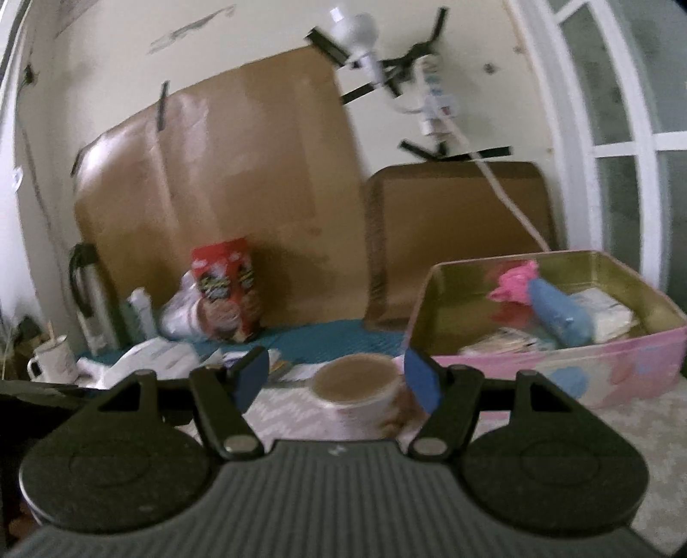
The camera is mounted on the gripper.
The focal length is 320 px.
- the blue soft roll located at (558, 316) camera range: 30 centimetres.
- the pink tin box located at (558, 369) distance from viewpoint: 21 centimetres.
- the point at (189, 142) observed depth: 58 centimetres.
